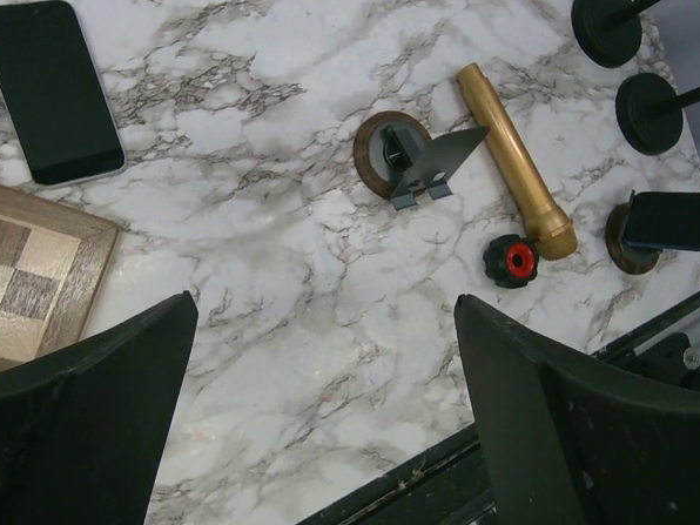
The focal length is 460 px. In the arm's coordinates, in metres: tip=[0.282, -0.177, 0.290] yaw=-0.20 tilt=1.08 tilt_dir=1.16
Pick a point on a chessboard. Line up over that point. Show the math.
Chessboard: at (36, 254)
Going straight down, the gripper lands at: (223, 317)
Error right in the image: about -0.139 m
Error up in the image: about 0.045 m
Image right, in the arm's axes = (cos(yaw), sin(yaw)) = (cos(-0.20), sin(-0.20)) = (0.980, -0.199)
Image up, in the arm's axes = (-sin(yaw), cos(yaw)) = (0.199, 0.980)
Move = error right * image right + error up * image up = -0.139 * (0.980, -0.199) + 0.045 * (0.199, 0.980) = (-0.127, 0.072) m
Target = tip + move = (0.282, -0.177) + (-0.127, 0.072) = (0.155, -0.105) m
Length of the move = sqrt((-0.127)^2 + 0.072^2) = 0.146 m
Lined up before the move (within 0.02 m)? 0.146 >= 0.02, so no
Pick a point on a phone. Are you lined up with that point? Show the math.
Phone: at (36, 48)
Going straight down, the gripper lands at: (223, 317)
Error right in the image: about -0.156 m
Error up in the image: about 0.210 m
Image right, in the arm's axes = (cos(yaw), sin(yaw)) = (cos(-0.20), sin(-0.20)) = (0.980, -0.199)
Image up, in the arm's axes = (-sin(yaw), cos(yaw)) = (0.199, 0.980)
Move = error right * image right + error up * image up = -0.156 * (0.980, -0.199) + 0.210 * (0.199, 0.980) = (-0.111, 0.237) m
Target = tip + move = (0.282, -0.177) + (-0.111, 0.237) = (0.171, 0.060) m
Length of the move = sqrt((-0.111)^2 + 0.237^2) = 0.262 m
Lined up (within 0.02 m)? 0.262 >= 0.02, so no
